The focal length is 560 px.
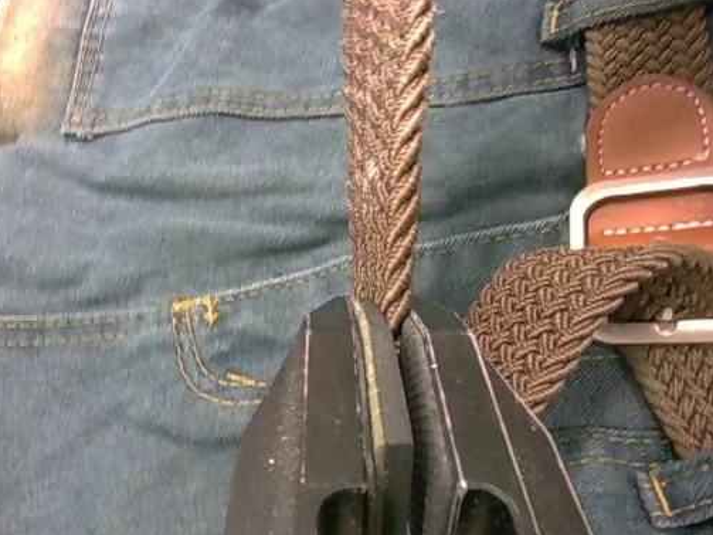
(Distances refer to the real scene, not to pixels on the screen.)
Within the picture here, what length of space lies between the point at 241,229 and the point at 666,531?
0.140 m

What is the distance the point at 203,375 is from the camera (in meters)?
0.166

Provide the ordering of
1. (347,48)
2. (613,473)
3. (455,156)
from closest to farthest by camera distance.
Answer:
1. (347,48)
2. (613,473)
3. (455,156)

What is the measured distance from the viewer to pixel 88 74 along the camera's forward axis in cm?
21.7

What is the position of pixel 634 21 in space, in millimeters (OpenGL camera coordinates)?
(77, 68, -155)

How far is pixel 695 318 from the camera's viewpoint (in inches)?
4.85

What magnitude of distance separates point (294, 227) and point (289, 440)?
117mm

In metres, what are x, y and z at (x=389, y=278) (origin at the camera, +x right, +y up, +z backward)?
(0.005, -0.002, -0.085)

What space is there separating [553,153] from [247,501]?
0.138 m

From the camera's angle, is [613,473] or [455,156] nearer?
[613,473]

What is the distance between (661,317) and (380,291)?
76 mm

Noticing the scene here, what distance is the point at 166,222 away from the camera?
18.4cm

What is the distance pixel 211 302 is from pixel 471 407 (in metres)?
0.122

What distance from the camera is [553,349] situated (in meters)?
0.103

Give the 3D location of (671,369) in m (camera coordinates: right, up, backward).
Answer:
(0.073, -0.024, -0.128)

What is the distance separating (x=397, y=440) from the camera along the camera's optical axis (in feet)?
0.203

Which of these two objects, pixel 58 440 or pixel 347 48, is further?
pixel 58 440

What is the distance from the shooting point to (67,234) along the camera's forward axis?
0.625 feet

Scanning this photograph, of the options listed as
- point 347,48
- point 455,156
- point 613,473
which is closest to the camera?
point 347,48

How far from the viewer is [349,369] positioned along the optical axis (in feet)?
0.229

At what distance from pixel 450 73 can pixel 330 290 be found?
0.079m

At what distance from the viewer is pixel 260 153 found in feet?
0.610

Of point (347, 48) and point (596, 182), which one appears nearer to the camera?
point (347, 48)
